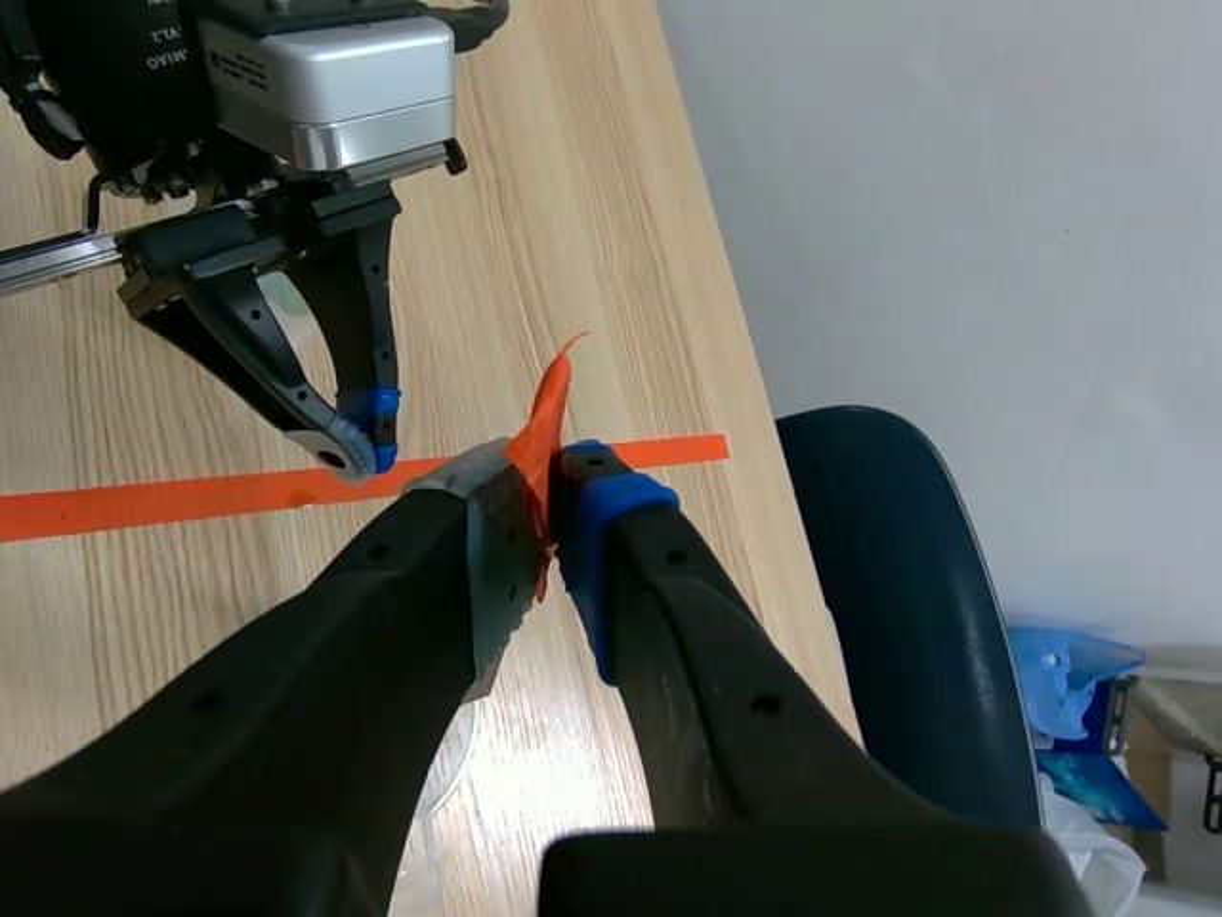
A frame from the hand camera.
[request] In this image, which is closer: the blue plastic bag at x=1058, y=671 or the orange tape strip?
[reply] the orange tape strip
